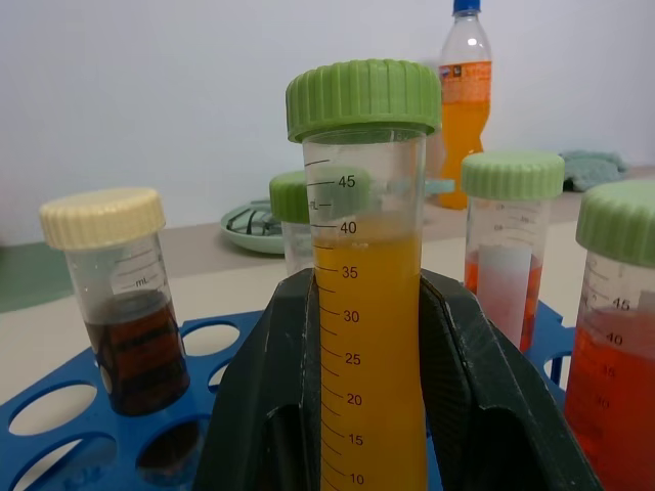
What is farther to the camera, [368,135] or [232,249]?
[232,249]

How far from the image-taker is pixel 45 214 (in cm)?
11.9

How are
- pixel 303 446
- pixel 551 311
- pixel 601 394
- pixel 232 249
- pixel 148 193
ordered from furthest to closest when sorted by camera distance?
pixel 232 249 > pixel 551 311 > pixel 148 193 > pixel 601 394 > pixel 303 446

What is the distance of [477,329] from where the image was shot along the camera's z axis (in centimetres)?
7.0

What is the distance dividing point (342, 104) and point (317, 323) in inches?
1.79

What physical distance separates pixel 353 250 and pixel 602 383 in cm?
7.6

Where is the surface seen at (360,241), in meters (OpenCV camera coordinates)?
(0.007, -0.001, 0.085)

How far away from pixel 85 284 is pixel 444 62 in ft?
1.60

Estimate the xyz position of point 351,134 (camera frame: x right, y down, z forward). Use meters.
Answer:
(0.005, -0.023, 0.083)

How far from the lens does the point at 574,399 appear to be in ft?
0.37

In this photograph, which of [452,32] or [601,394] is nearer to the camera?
[601,394]

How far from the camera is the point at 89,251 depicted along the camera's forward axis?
12.2 cm

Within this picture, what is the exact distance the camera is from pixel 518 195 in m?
0.14

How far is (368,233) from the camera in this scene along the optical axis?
84 mm

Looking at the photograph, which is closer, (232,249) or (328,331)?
(328,331)

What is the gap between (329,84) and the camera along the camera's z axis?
7.8 centimetres

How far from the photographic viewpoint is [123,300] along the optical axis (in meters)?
0.13

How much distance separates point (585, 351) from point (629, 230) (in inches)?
1.43

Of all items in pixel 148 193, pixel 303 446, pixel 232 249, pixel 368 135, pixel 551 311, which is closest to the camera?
pixel 303 446

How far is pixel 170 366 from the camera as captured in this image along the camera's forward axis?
0.482ft

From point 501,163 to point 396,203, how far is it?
0.08 meters

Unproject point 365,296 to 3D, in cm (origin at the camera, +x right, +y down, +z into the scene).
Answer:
(0.8, 1.0, 8.6)
